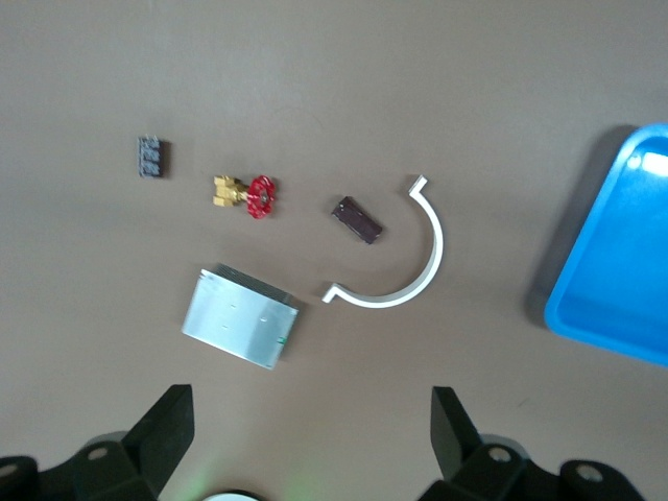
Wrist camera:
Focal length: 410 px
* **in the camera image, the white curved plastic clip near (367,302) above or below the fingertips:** Above
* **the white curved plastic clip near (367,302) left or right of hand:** Right
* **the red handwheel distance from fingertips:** 35 centimeters
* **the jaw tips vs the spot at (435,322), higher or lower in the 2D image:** Lower
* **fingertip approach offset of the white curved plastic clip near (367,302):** 36 centimeters
